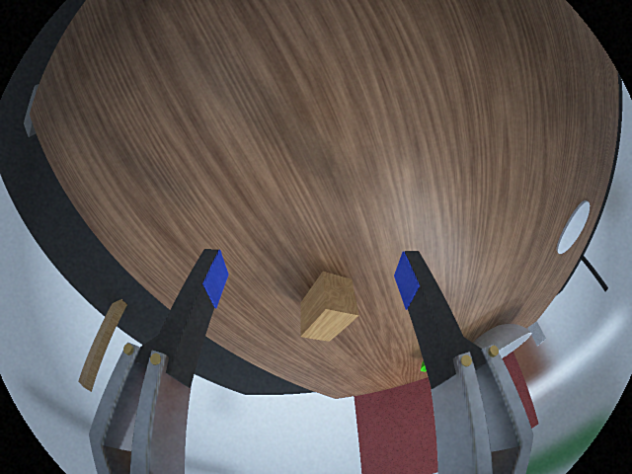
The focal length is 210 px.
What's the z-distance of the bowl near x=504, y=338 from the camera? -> Its depth is about 0.252 m.
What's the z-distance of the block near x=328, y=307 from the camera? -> Its depth is about 0.141 m.
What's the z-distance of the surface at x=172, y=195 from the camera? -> Its depth is about 0.121 m.
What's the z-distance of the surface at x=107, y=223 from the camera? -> Its depth is about 0.129 m.
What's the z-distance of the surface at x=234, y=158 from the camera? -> Its depth is about 0.111 m.
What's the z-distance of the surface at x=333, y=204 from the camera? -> Its depth is about 0.132 m.
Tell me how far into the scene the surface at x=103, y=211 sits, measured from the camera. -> Around 0.122 m.
